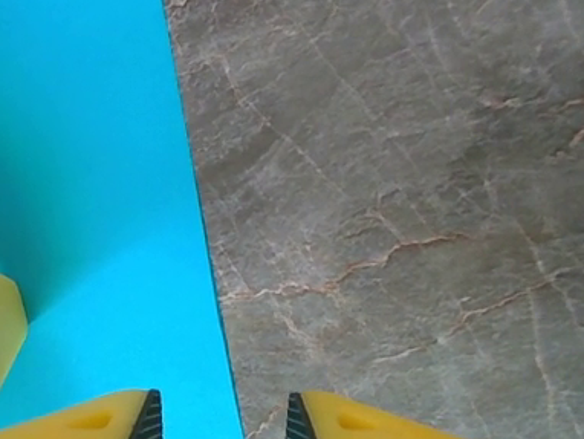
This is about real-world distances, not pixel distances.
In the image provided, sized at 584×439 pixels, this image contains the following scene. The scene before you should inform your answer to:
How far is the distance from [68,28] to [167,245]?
0.06m

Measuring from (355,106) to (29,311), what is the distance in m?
0.11

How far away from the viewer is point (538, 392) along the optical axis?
123 mm

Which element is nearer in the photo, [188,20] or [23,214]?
[188,20]

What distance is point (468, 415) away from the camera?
0.422ft

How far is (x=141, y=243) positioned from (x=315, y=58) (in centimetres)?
6.3

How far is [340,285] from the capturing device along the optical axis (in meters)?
0.13

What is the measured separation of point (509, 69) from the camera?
11.4 cm

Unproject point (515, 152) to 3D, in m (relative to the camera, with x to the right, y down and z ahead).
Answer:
(0.042, -0.013, 0.116)

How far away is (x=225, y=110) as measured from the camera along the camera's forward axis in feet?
0.45

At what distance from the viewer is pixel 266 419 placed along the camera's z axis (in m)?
0.15

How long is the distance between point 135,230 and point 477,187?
82 mm

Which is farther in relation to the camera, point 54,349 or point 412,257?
point 54,349

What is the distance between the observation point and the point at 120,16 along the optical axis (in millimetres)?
141

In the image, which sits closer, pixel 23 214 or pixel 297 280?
pixel 297 280

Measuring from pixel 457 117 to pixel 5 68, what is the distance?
119 millimetres

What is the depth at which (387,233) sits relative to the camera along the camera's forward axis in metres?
0.13

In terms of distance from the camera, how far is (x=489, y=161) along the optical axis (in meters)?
0.12

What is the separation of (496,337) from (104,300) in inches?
3.77

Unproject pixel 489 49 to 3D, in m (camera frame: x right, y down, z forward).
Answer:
(0.037, -0.032, 0.115)

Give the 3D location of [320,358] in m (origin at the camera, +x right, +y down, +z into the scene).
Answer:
(0.006, 0.031, 0.138)
